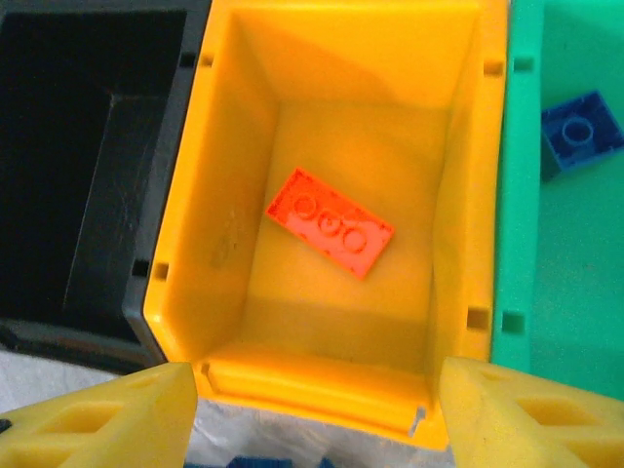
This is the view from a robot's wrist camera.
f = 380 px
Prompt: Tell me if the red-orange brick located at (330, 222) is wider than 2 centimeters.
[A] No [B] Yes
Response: [B]

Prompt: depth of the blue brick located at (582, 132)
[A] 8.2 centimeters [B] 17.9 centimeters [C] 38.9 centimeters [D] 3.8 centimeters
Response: [B]

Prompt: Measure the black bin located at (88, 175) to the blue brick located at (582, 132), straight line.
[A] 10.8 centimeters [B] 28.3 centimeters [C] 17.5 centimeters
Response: [B]

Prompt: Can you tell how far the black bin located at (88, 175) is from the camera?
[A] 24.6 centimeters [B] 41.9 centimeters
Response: [A]

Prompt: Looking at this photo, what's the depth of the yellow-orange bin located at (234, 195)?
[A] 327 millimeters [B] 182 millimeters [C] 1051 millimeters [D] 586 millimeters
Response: [B]

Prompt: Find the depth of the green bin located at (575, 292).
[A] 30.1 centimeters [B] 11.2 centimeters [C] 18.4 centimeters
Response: [C]

